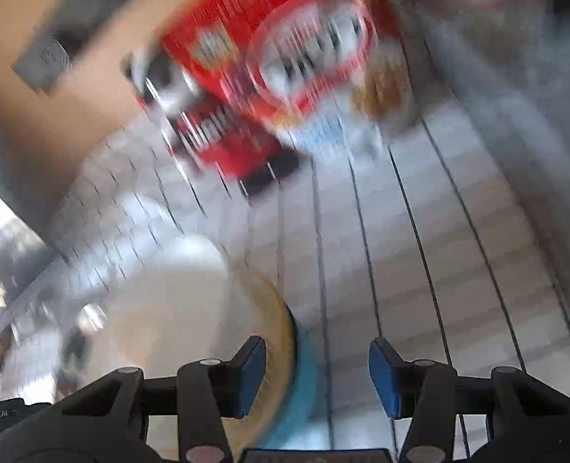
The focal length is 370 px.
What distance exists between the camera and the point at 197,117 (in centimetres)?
40.3

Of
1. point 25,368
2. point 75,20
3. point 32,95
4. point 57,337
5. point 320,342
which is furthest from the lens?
point 25,368

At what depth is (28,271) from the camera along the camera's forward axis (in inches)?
24.44

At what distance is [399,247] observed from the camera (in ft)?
1.037

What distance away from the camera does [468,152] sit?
325mm

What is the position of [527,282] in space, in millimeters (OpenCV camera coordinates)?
(171, 35, 225)

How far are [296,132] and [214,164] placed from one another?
114 millimetres

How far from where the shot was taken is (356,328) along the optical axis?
29.6cm

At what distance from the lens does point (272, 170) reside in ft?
1.587

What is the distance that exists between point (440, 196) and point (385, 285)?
98 mm

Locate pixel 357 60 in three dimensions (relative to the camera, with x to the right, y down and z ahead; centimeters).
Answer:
(7.0, -17.6, 35.1)

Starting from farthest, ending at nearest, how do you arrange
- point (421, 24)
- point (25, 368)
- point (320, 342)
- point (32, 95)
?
point (25, 368)
point (32, 95)
point (421, 24)
point (320, 342)

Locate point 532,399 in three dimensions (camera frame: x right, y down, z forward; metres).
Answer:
(0.055, 0.037, 0.065)

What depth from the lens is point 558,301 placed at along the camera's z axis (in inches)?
7.97

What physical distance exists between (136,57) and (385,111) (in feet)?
0.923

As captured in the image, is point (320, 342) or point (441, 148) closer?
point (320, 342)

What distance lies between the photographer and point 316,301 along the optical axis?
0.338 m

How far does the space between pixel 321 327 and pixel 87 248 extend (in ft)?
1.846

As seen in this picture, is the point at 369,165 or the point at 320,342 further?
the point at 369,165

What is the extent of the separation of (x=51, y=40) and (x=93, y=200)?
312 mm

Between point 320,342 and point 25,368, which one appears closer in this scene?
point 320,342

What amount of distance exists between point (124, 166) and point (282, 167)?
0.986 feet

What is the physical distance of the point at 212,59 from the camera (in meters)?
0.352
